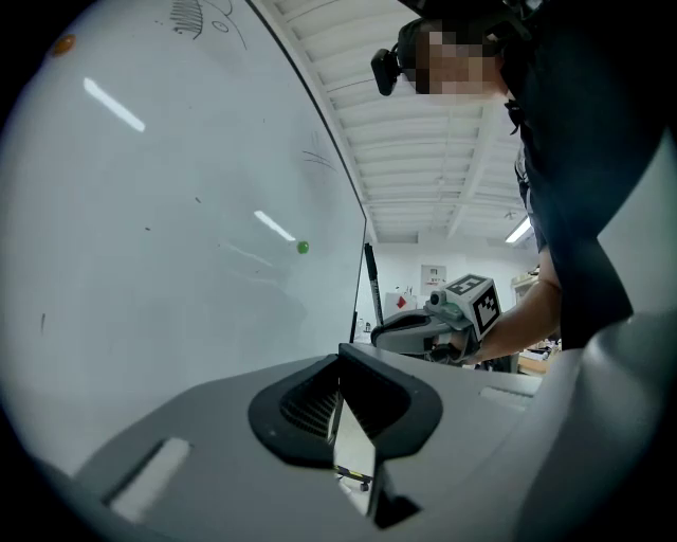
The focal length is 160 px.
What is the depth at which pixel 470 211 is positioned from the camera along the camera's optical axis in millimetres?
2180

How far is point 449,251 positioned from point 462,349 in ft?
11.222

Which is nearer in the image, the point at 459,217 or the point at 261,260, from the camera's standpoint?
the point at 261,260

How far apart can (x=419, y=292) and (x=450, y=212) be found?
1.587m

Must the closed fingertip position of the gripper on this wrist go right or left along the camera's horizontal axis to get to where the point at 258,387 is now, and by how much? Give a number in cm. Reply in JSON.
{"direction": "left", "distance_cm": 4.3}

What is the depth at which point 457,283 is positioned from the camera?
0.232 m

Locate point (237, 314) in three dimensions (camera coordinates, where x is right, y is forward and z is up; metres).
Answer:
(-0.162, 0.225, -0.073)

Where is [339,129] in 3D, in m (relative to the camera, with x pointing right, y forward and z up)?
(-0.001, 1.329, 1.433)

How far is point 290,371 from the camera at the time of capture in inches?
2.91

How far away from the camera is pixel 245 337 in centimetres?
23.9

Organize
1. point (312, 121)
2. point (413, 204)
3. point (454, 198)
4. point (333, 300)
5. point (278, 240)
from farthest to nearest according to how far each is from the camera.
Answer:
point (413, 204), point (454, 198), point (333, 300), point (312, 121), point (278, 240)

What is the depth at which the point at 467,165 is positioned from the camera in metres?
1.465

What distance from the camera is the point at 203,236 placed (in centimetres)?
17.1

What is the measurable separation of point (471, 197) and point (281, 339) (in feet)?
8.993

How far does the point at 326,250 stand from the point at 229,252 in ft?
1.052

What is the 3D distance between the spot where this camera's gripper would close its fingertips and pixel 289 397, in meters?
0.062

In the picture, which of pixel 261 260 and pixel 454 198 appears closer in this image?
pixel 261 260

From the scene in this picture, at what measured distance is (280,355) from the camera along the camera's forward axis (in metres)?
0.322

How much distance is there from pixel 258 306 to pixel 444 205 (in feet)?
9.846

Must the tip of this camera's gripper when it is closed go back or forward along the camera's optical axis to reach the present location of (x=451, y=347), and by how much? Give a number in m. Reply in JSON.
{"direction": "forward", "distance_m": 0.075}

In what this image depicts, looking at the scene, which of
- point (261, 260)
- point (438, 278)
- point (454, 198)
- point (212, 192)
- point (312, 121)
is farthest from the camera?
point (438, 278)

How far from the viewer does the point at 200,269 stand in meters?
0.170

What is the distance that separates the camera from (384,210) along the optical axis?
2714mm

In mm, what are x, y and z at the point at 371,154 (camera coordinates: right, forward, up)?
(394, 1662, 1392)

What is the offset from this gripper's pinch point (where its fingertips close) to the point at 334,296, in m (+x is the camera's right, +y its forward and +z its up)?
(-0.024, 0.480, -0.050)

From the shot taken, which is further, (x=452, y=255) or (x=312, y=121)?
(x=452, y=255)

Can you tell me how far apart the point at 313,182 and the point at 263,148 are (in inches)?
7.19
